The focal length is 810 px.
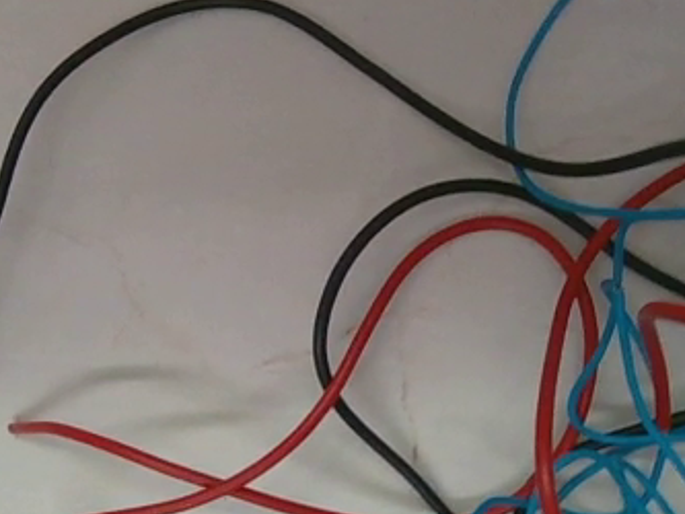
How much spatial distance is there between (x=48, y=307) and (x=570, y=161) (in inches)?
5.50

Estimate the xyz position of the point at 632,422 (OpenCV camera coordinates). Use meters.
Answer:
(0.067, 0.038, 0.186)

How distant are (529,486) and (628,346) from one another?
4.0 cm

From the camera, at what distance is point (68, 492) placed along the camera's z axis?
0.214m

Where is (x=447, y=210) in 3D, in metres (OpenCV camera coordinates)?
(0.025, -0.011, 0.196)

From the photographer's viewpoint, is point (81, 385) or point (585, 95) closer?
point (585, 95)

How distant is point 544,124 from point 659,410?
7.0cm

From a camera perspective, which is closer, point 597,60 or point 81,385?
point 597,60

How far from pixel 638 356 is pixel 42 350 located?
0.153m

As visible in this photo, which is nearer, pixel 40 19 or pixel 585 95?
pixel 585 95

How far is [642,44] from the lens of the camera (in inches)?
7.45

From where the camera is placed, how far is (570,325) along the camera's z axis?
190mm

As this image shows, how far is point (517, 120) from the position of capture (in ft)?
0.637

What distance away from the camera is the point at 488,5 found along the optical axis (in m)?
0.196

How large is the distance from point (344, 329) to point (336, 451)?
31 millimetres

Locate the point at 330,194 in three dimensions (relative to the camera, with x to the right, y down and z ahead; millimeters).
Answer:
(-3, -15, 202)

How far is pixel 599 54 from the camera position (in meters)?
0.191

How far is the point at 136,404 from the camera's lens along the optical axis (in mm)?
211

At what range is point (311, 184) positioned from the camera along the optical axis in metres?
0.204

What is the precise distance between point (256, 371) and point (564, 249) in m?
0.081

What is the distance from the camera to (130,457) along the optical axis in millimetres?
205
